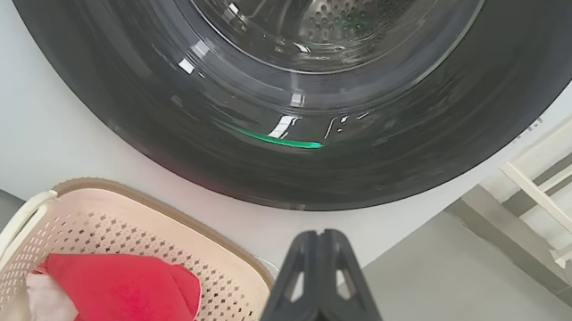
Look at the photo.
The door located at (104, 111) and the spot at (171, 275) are 7.9 inches apart.
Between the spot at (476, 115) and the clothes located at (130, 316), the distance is 15.0 inches.
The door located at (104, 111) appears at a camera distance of 16.5 inches.
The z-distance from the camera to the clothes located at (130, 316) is 16.9 inches.
